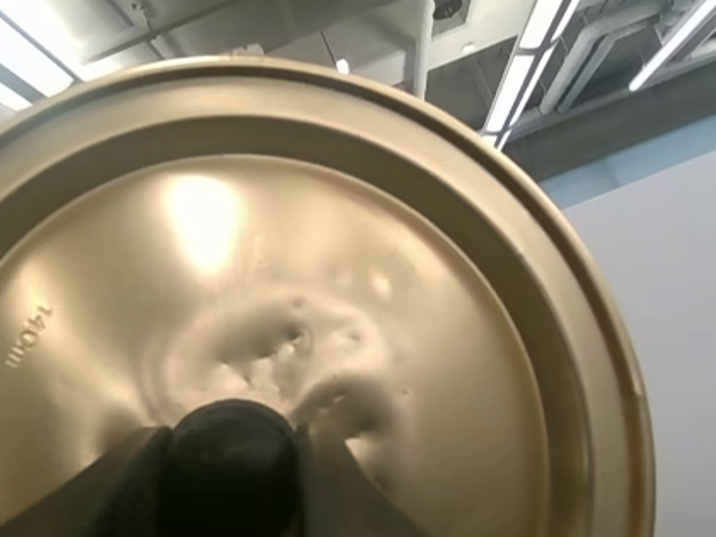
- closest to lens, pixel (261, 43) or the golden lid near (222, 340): the golden lid near (222, 340)
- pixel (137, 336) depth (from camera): 14 centimeters
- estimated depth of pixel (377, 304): 15 centimeters
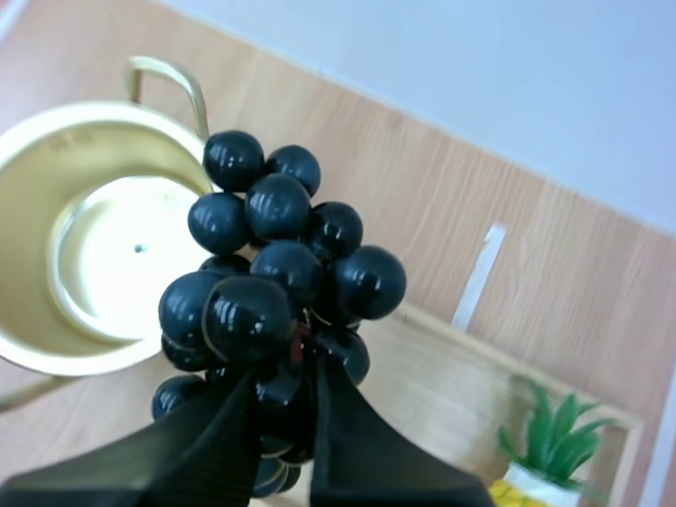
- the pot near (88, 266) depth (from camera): 32 centimeters
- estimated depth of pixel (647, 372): 31 centimeters
